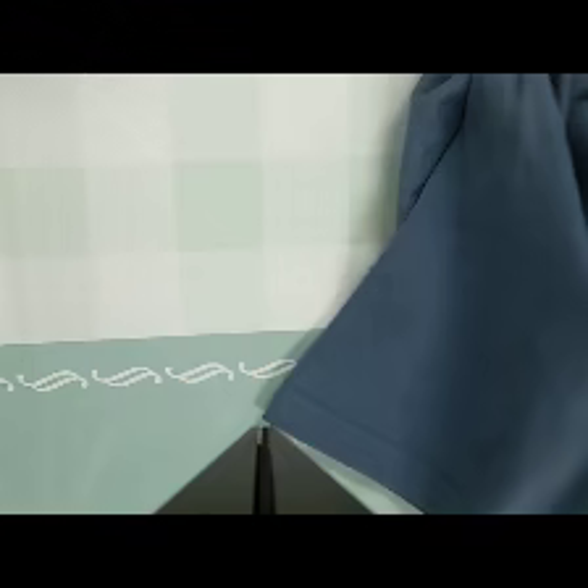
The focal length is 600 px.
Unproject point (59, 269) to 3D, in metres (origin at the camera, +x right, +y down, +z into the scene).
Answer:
(-0.095, -0.028, 0.292)

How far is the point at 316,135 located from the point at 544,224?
111 millimetres

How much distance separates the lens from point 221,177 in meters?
0.288

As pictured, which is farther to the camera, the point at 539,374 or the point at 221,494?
the point at 539,374

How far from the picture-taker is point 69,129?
0.278 metres

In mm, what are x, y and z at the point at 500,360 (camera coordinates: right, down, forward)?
(118, 17, 290)

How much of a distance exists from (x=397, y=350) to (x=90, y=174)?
0.574 feet

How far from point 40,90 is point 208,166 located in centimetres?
8.2

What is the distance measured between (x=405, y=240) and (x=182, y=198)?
0.366ft

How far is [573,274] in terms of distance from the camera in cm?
26.5

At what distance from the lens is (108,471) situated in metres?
0.317

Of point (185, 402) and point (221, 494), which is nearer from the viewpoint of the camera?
point (221, 494)

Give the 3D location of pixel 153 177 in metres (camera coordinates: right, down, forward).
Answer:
(-0.048, -0.071, 0.286)

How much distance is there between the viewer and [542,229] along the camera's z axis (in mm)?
271

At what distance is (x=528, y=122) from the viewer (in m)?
0.267

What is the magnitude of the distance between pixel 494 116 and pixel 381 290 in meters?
0.094

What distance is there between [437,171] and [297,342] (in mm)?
108

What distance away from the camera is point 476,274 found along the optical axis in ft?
0.962

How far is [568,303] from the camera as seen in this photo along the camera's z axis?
0.268 metres

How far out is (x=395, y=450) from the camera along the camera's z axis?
317mm

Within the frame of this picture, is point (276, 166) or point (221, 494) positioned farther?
point (276, 166)
